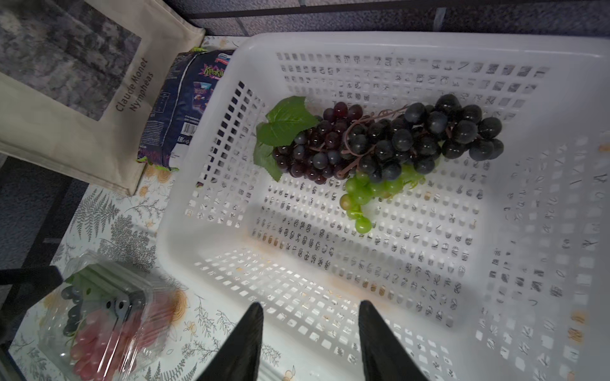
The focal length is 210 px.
Query: How far to go forward till I'm level with the dark blue snack packet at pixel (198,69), in millimetres? Number only.
Result: 328
Query: How far to go forward till I'm level with the container at pixel (479,264), in millimetres? Number only.
Result: 99
Query: How far to go forward till I'm level with the green leaf at pixel (289,118), in millimetres? Number only.
Result: 209
Query: To aim at the dark blue snack packet, where should the TCP go, across and up or down, in millimetres? Number only. Positive means right and down.
Result: -181, -100
